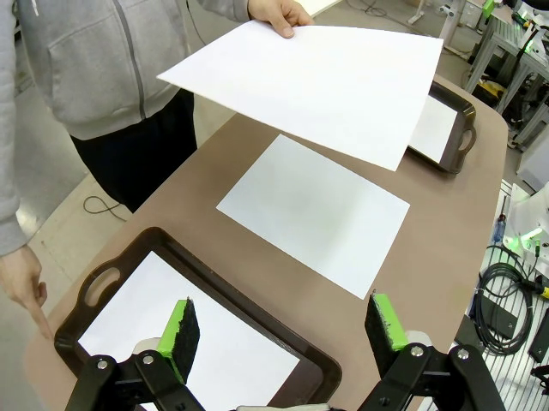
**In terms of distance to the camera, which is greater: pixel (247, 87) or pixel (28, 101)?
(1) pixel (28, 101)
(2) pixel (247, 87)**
(1) pixel (28, 101)

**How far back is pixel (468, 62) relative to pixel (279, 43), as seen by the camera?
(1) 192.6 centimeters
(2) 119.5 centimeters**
(1) 192.6 centimeters

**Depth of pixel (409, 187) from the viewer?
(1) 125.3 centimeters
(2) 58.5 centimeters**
(2) 58.5 centimeters

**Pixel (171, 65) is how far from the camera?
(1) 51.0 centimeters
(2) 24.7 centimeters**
(1) 51.0 centimeters

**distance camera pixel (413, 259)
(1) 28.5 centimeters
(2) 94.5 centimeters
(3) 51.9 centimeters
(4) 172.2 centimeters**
(3) 51.9 centimeters

